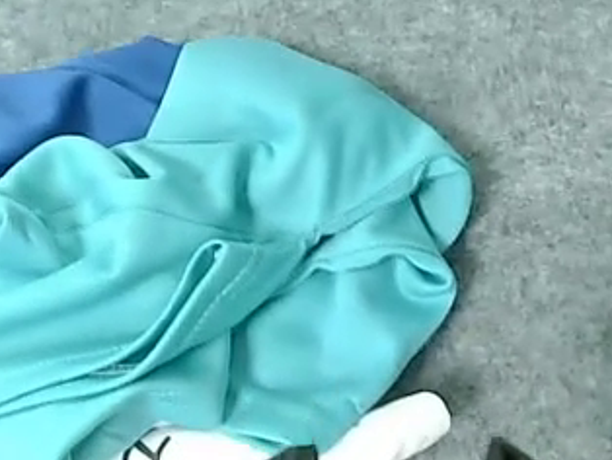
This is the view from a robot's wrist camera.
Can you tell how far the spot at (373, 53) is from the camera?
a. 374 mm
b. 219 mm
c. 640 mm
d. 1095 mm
a.
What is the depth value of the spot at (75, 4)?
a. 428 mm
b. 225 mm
a.
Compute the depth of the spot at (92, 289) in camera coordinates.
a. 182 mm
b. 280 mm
b.
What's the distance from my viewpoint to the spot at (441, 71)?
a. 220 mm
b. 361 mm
b.
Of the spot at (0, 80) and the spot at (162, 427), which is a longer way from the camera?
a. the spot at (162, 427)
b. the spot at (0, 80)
b.
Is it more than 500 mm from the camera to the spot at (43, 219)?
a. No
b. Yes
a.
